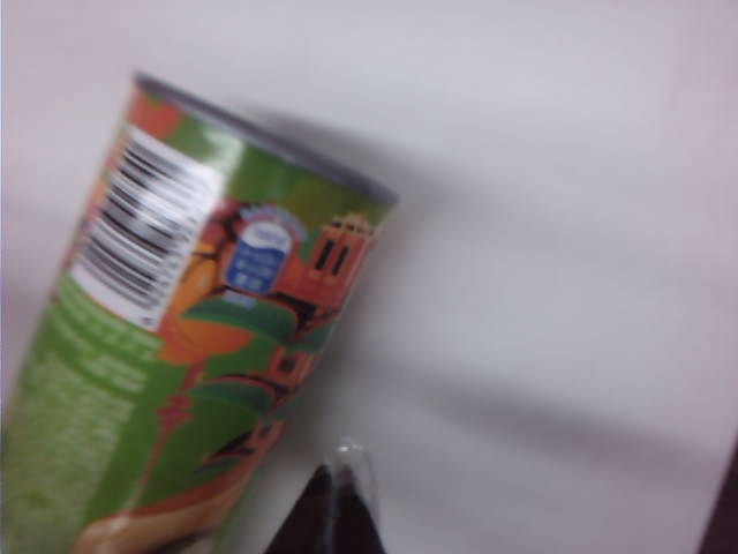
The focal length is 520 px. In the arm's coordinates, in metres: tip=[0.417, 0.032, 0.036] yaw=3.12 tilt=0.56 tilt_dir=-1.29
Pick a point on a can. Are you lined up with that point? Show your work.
Can: at (224, 239)
Where the gripper would land: (393, 385)
Error right in the picture ~ -0.022 m
Error up in the picture ~ 0.044 m
Picture right, in the arm's axes = (cos(yaw), sin(yaw)) = (cos(3.12), sin(3.12)) = (-1.000, 0.022)
Picture up, in the arm's axes = (-sin(yaw), cos(yaw)) = (-0.022, -1.000)
Move = error right * picture right + error up * picture up = -0.022 * (-1.000, 0.022) + 0.044 * (-0.022, -1.000) = (0.021, -0.044) m
Target = tip + move = (0.417, 0.032) + (0.021, -0.044) = (0.438, -0.012) m
Distance to move = sqrt(0.021**2 + (-0.044)**2) = 0.049 m
Lined up (within 0.02 m)? 0.049 >= 0.02, so no
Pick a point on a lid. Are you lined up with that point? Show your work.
Lid: at (268, 143)
Where the gripper would land: (393, 385)
Error right in the picture ~ -0.013 m
Error up in the picture ~ 0.062 m
Picture right, in the arm's axes = (cos(yaw), sin(yaw)) = (cos(3.12), sin(3.12)) = (-1.000, 0.022)
Picture up, in the arm's axes = (-sin(yaw), cos(yaw)) = (-0.022, -1.000)
Move = error right * picture right + error up * picture up = -0.013 * (-1.000, 0.022) + 0.062 * (-0.022, -1.000) = (0.012, -0.062) m
Target = tip + move = (0.417, 0.032) + (0.012, -0.062) = (0.429, -0.030) m
Distance to move = sqrt(0.012**2 + (-0.062)**2) = 0.063 m
Lined up (within 0.02 m)? 0.063 >= 0.02, so no
